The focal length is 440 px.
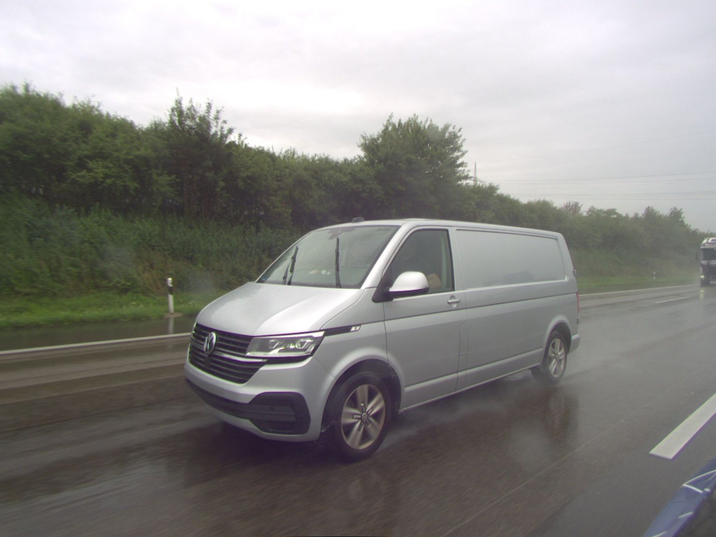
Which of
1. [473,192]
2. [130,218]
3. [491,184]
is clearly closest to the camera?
[130,218]

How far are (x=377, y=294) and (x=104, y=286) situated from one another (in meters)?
13.9

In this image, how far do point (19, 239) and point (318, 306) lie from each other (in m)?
14.9

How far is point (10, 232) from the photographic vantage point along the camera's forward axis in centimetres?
1421

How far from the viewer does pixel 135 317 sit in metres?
12.2

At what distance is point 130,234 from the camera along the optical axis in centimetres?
1620

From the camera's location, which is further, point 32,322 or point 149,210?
point 149,210

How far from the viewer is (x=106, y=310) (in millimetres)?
11767

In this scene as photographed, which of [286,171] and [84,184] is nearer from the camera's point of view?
[84,184]

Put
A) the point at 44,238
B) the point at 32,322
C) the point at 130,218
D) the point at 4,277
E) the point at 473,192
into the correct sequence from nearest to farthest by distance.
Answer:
the point at 32,322, the point at 4,277, the point at 44,238, the point at 130,218, the point at 473,192

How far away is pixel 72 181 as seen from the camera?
54.0 feet

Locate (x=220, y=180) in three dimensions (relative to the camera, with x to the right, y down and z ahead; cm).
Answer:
(-590, -363, 1882)

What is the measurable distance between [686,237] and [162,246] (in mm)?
83774

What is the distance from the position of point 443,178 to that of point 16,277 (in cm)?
2392

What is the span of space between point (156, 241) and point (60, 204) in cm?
344

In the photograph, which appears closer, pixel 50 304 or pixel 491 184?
pixel 50 304

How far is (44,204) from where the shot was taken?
16.3 metres

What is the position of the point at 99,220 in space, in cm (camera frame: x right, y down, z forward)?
(-953, -171, 1599)

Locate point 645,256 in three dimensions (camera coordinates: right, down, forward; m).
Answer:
(35.11, -1.38, 55.76)

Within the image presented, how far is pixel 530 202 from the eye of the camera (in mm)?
39776

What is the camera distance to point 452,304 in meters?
4.14

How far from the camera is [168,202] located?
20.9 m

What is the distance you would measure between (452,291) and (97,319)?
10.8 metres
